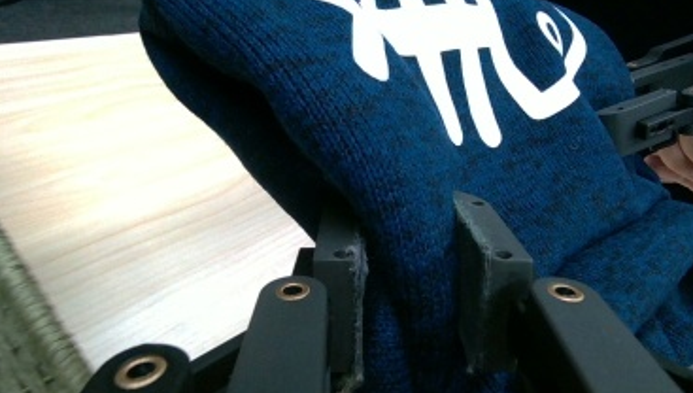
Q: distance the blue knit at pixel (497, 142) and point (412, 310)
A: 2.9 inches
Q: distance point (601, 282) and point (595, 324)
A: 2.8 inches
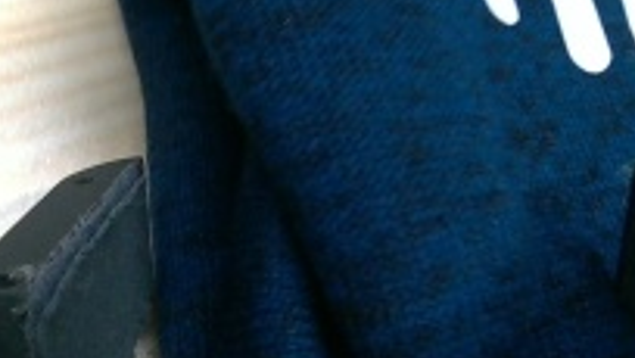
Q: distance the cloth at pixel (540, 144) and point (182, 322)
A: 2.3 inches
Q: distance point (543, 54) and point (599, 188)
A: 1.0 inches
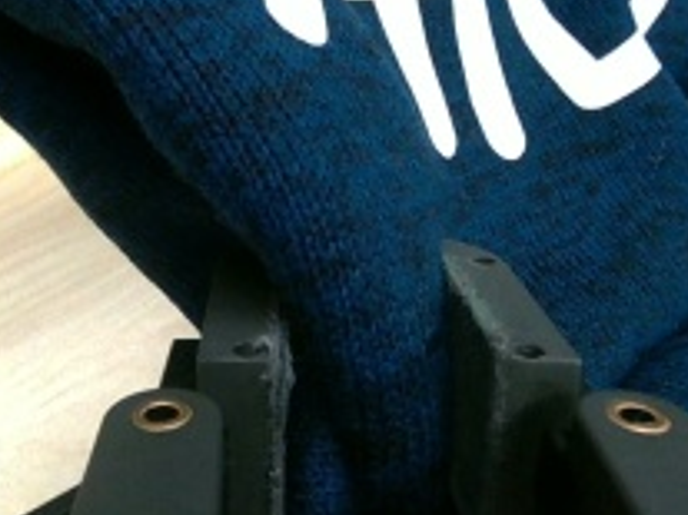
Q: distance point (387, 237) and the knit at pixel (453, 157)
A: 1.4 inches
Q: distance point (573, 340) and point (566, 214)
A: 1.0 inches
